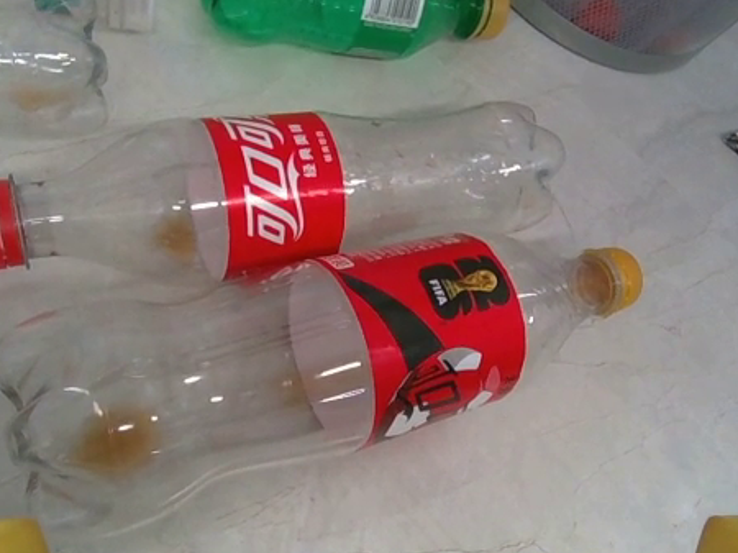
(1) What distance is the red label at 415,306 from the camera at?
Solution: 21.4cm
(2) What's the range from the camera to the surface at 153,402?
Solution: 18.9cm
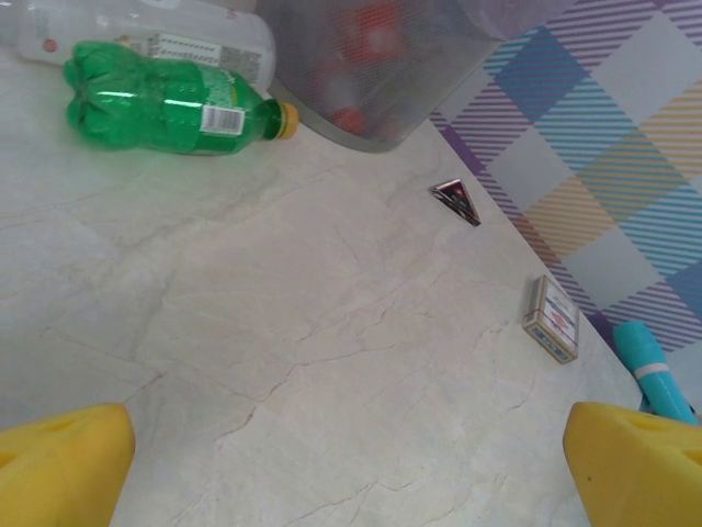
(3) What distance is the green bottle at 165,104 from the camera at?
Solution: 26.6cm
(4) What's the range from the camera to the small box at 552,320?
Solution: 44.6cm
